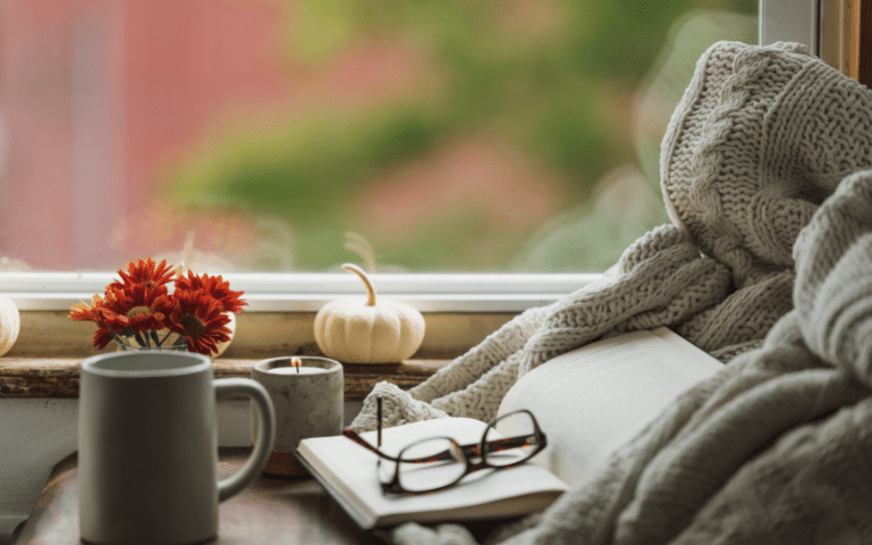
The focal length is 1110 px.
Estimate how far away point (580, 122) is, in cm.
123.7
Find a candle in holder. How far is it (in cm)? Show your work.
Location: (300, 404)
Endpoints: (287, 475), (310, 356)
Apparent span = √((310 − 287)² + (475 − 356)²) = 121 px
Physical span ≈ 9.6 cm
Depth = focal length × physical span ÷ apparent span = 1110 × 9.6 ÷ 121 = 88.1 cm
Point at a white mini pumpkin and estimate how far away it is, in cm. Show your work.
Location: (368, 328)
Endpoints: (315, 323), (423, 332)
Apparent span = √((423 − 315)² + (332 − 323)²) = 108 px
Physical span ≈ 10.6 cm
Depth = focal length × physical span ÷ apparent span = 1110 × 10.6 ÷ 108 = 108.9 cm
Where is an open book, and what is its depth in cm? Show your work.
Location: (561, 410)
Endpoints: (339, 501), (715, 361)
Apparent span = √((715 − 339)² + (501 − 361)²) = 401 px
Physical span ≈ 28.9 cm
Depth = focal length × physical span ÷ apparent span = 1110 × 28.9 ÷ 401 = 80.0 cm
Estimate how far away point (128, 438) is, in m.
0.70
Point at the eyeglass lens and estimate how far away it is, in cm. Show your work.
Location: (426, 465)
Endpoints: (378, 475), (464, 457)
Apparent span = √((464 − 378)² + (475 − 457)²) = 88 px
Physical span ≈ 6.2 cm
Depth = focal length × physical span ÷ apparent span = 1110 × 6.2 ÷ 88 = 78.2 cm
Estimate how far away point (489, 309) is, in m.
1.17
